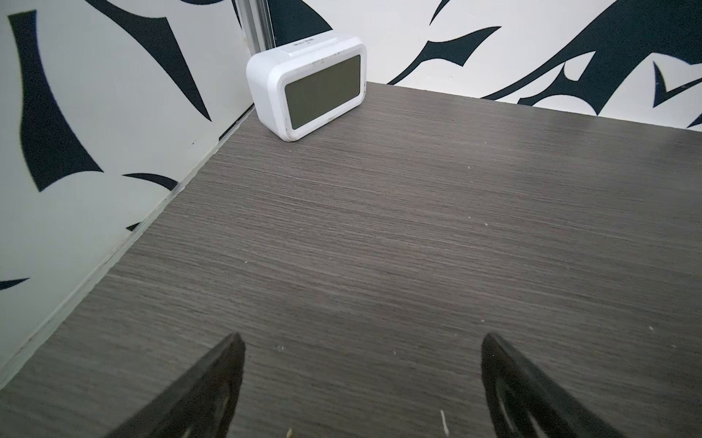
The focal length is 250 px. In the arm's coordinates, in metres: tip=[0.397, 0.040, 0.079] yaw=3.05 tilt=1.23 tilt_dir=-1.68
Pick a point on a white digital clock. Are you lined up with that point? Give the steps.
White digital clock: pixel (305, 78)
Spot straight below the gripper: (352, 387)
Error right in the image ≈ -0.051 m
Error up in the image ≈ 0.234 m
Image right, in the arm's axes = (cos(yaw), sin(yaw)) = (cos(3.05), sin(3.05)) = (-0.996, 0.091)
Image up, in the arm's axes = (-sin(yaw), cos(yaw)) = (-0.091, -0.996)
Move = error right × image right + error up × image up = -0.051 × (-0.996, 0.091) + 0.234 × (-0.091, -0.996) = (0.030, -0.238) m
Goal = tip + move = (0.397, 0.040) + (0.030, -0.238) = (0.427, -0.198) m
Length of the move = √(0.030² + (-0.238)²) = 0.240 m
Lined up (within 0.02 m)? 0.240 ≥ 0.02, so no
